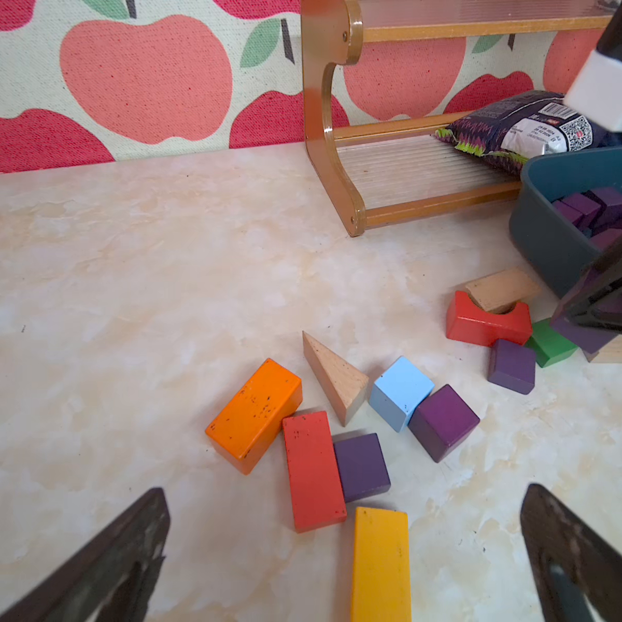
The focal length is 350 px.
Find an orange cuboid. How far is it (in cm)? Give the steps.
Position in the image: (255, 414)
Edge pixels: (233, 397), (279, 431)
Apparent span = sqrt((279 - 233)^2 + (431 - 397)^2) = 57 px
Real span ≈ 3.6 cm
Distance from the camera = focal length * real span / apparent span = 350 * 3.6 / 57 = 22.1 cm
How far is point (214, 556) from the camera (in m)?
0.193
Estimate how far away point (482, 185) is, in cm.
43.6
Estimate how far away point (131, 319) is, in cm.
29.0
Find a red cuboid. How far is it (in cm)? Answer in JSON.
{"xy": [311, 470], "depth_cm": 20.8}
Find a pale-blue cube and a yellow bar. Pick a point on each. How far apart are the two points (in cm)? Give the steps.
Pale-blue cube: pixel (399, 393), depth ≈ 22.6 cm
Yellow bar: pixel (379, 565), depth ≈ 18.0 cm
Offset in the image plane ≈ 7.5 cm
Depth offset = 22.6 - 18.0 = 4.6 cm
Straight-line distance = sqrt(offset in the image plane^2 + depth offset^2) = sqrt(7.5^2 + 4.6^2) = 8.8 cm
